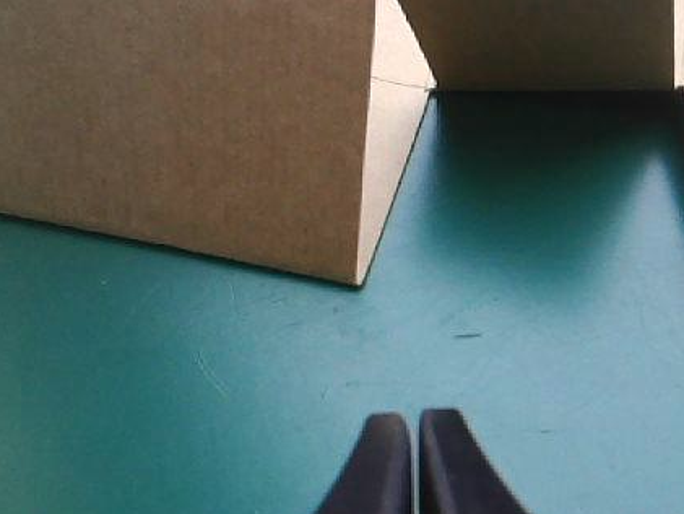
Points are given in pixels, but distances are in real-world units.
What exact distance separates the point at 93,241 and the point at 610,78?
21.2 centimetres

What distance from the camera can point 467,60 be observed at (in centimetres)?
31.9

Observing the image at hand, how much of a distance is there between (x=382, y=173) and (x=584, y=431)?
12.7 cm

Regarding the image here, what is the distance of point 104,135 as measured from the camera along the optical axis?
29.2 cm

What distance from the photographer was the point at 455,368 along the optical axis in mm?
265

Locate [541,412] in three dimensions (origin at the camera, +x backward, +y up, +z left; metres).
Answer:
(-0.253, -0.050, -0.064)

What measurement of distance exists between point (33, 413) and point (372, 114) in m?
0.170

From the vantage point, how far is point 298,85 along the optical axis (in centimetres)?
26.3

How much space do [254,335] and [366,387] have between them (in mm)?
44

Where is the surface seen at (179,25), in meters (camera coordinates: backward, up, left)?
(-0.267, 0.075, 0.052)

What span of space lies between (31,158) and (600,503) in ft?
0.756

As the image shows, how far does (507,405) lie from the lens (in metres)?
0.256

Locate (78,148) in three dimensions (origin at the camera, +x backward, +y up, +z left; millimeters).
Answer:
(-298, 39, 94)

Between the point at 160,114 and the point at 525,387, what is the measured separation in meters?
0.154

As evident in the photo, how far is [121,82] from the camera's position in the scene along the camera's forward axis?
282mm

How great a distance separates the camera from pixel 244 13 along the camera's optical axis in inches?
10.17

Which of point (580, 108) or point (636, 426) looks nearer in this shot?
point (636, 426)

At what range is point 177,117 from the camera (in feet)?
0.921

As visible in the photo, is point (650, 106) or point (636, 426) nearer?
point (636, 426)

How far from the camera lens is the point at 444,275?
28.7 cm
